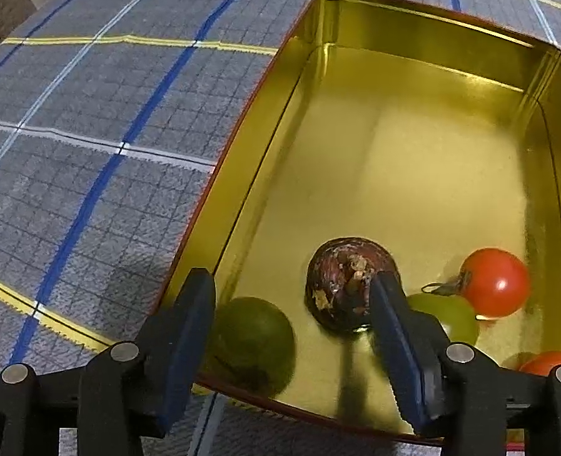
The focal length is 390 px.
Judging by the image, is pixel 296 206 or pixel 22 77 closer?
pixel 296 206

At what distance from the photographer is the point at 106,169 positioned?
20.9 cm

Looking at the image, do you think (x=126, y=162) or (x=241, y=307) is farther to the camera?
(x=126, y=162)

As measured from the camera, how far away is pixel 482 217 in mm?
183

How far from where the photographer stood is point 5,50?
28.9cm

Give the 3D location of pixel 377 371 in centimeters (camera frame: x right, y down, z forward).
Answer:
(4.0, 6.2, 15.2)

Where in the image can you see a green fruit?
[444,314]

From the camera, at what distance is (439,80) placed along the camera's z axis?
23.3cm

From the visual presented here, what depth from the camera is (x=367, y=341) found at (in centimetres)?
15.8

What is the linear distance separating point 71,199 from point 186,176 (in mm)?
71

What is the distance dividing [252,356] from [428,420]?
0.246 ft

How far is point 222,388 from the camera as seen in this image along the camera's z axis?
109 mm

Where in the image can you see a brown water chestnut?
[342,279]

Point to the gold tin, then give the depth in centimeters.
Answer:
[414,35], 22.3 centimeters

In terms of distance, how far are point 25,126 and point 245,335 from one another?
23.0 cm

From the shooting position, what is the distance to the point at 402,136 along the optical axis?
211 millimetres

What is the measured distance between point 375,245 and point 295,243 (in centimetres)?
4.1

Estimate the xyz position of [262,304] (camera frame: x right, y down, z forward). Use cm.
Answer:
(-0.7, 2.8, 13.8)

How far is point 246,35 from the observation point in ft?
0.88

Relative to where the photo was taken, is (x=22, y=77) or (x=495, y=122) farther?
(x=22, y=77)
